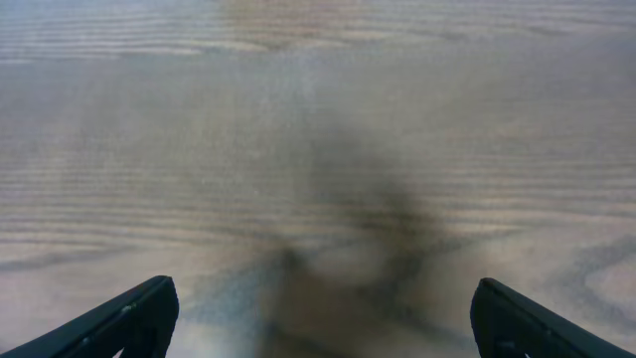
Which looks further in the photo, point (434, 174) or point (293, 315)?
point (434, 174)

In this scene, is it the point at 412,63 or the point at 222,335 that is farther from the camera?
the point at 412,63

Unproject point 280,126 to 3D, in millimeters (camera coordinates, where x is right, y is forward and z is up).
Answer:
(-30, 247, 40)

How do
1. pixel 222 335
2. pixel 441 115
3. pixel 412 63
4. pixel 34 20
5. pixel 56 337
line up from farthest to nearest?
1. pixel 34 20
2. pixel 412 63
3. pixel 441 115
4. pixel 222 335
5. pixel 56 337

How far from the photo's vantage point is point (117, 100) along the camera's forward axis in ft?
0.867

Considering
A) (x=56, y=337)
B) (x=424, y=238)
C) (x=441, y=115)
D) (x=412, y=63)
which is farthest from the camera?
(x=412, y=63)

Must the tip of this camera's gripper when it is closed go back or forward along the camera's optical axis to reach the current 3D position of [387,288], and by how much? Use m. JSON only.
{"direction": "forward", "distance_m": 0.093}

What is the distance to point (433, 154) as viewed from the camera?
23.1 cm

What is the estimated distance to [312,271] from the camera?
19.4 cm

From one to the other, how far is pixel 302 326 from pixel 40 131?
0.253 m

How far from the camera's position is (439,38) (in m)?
0.291

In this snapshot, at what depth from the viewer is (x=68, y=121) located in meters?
0.255

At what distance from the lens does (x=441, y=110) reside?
250mm

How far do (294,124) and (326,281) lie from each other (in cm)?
11.9

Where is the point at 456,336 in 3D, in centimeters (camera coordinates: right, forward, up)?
(7.4, 17.5, -8.6)

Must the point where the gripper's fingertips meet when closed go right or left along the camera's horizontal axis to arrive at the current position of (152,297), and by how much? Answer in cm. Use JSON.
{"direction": "left", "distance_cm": 4.3}

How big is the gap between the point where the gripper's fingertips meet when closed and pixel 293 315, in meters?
0.098

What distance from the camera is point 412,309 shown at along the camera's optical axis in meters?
0.182

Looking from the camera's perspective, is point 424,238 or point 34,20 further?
point 34,20

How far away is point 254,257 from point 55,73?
255 mm

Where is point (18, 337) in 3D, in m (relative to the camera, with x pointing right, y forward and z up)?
(-0.170, 0.181, -0.089)

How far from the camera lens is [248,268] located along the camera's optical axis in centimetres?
19.6

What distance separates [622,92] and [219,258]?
32.9 cm

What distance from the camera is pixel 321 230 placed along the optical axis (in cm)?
20.7

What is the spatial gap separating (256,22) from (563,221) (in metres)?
0.299

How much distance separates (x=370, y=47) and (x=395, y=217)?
0.163m

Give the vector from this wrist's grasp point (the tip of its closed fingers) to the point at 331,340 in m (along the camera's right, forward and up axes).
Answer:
(0.007, 0.081, -0.054)
